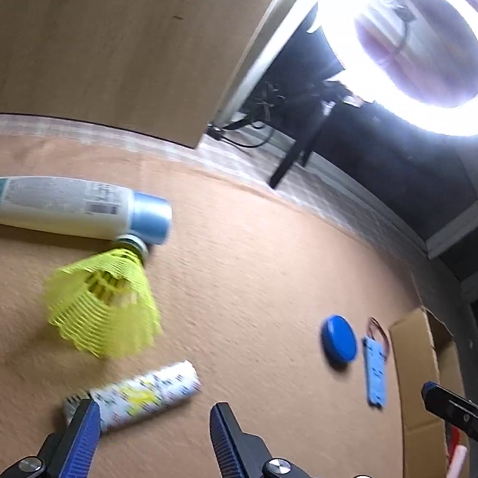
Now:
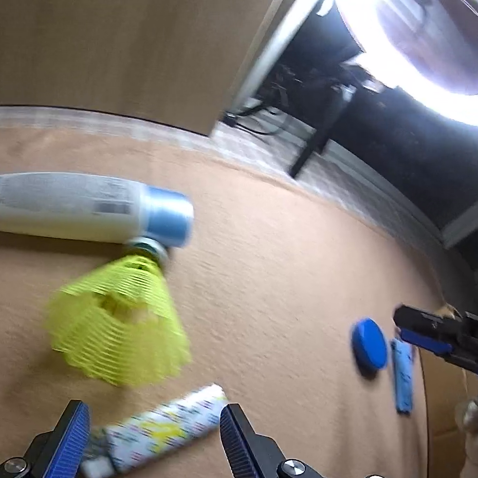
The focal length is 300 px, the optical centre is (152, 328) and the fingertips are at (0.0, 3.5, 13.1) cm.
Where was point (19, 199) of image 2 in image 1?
[23, 198]
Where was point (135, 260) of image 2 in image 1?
[120, 251]
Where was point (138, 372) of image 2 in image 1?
[119, 347]
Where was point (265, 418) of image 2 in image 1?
[233, 395]
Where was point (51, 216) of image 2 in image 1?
[50, 214]
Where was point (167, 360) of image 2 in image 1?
[144, 337]
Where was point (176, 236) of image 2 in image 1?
[157, 235]
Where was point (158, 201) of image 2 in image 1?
[143, 205]
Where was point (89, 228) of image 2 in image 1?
[82, 225]
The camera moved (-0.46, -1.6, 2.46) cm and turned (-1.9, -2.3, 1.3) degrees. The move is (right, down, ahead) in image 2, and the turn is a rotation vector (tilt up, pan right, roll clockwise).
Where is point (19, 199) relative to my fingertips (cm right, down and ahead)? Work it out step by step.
Match in image 1: (23, 198)
Lens distortion: too large to triangulate
Depth ≈ 14.2 cm
Right of the camera ≈ -7.3 cm
Down from the camera ≈ -7.1 cm
From the fingertips = (right, down, depth) − fingertips = (-7.3, -7.1, 14.2) − (0.0, 3.5, 13.1) = (-7.3, -10.6, 1.1) cm
Between the fingers? no
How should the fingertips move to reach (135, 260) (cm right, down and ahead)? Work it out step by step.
Match in image 1: (120, 251)
Lens distortion: small
Corrected for the turn = (120, 251) rotated by (1.9, 2.3, -1.3) degrees = (130, 241)
Parallax in y = 241 − 260 = -19 px
Pixels from centre = 241 − 328 = -87 px
Depth = (focal length × move down − pixels from centre × move ahead) ÷ parallax = (300 × (-1.6) − (-87) × 2.46) ÷ (-19) = (-480 − (-214.02)) ÷ (-19) = -265.98 ÷ (-19) = 14.0 cm
Right of the camera = (x − centre x) × depth ÷ focal length = (135 − 152) × 14.0 ÷ 300 = -0.8 cm
Down from the camera = (y − centre y) × depth ÷ focal length = (260 − 328) × 14.0 ÷ 300 = -3.2 cm
From the fingertips = (right, down, depth) − fingertips = (-0.8, -3.2, 14.0) − (0.0, 3.5, 13.1) = (-0.8, -6.7, 0.9) cm
Between the fingers? no
